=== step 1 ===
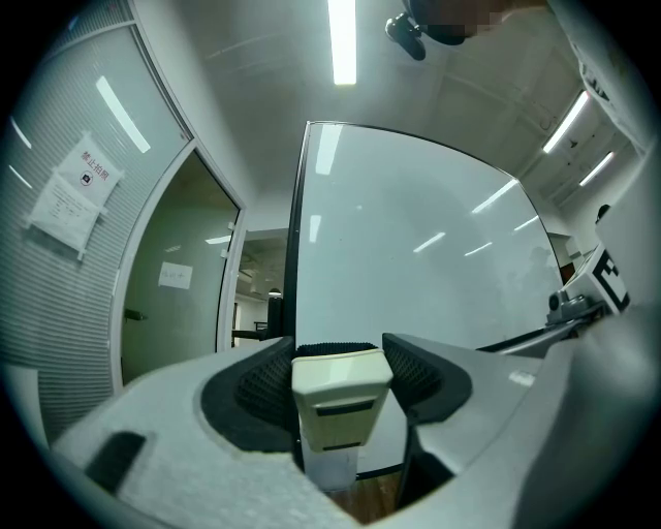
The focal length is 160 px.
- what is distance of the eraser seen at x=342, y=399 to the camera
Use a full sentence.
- Along the camera's viewing axis, the eraser seen at x=342, y=399 is 60mm out.
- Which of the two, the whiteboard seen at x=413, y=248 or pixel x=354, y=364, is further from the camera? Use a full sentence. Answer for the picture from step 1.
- Between the whiteboard seen at x=413, y=248 and pixel x=354, y=364, the greater distance from the camera belongs to the whiteboard seen at x=413, y=248.
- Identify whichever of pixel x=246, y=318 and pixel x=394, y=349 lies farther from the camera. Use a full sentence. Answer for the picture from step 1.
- Between pixel x=246, y=318 and pixel x=394, y=349, the greater distance from the camera belongs to pixel x=246, y=318.
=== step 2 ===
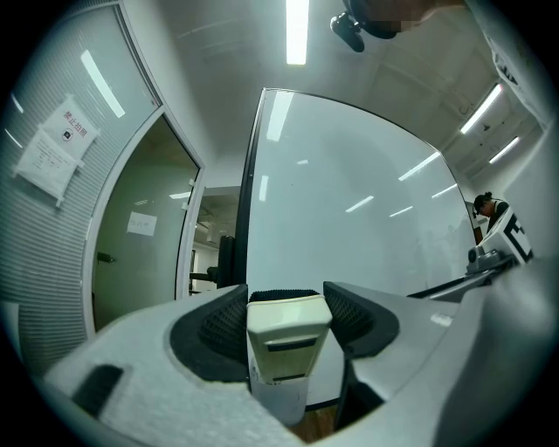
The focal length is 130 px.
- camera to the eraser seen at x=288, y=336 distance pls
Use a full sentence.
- The estimated depth of the eraser seen at x=288, y=336 from the camera is 58mm.
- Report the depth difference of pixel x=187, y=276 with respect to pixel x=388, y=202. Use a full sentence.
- Relative to pixel x=388, y=202, pixel x=187, y=276 is further back by 947mm.
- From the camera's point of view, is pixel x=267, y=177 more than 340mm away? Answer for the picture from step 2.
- No
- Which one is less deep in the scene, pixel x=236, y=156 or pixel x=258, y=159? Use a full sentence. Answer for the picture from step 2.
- Depth-wise, of pixel x=236, y=156 and pixel x=258, y=159, the nearer is pixel x=258, y=159.
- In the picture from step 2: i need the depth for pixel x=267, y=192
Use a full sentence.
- The z-distance from the camera to pixel x=267, y=192 is 225mm.
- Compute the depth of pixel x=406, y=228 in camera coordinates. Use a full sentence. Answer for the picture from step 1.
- The photo places pixel x=406, y=228 at a depth of 288mm.
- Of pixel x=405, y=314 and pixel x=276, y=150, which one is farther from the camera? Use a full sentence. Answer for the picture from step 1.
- Depth comparison of pixel x=276, y=150 and pixel x=405, y=314: the farther is pixel x=276, y=150.
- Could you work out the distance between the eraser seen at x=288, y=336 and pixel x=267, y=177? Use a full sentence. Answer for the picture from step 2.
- The distance of the eraser seen at x=288, y=336 from pixel x=267, y=177 is about 230mm.
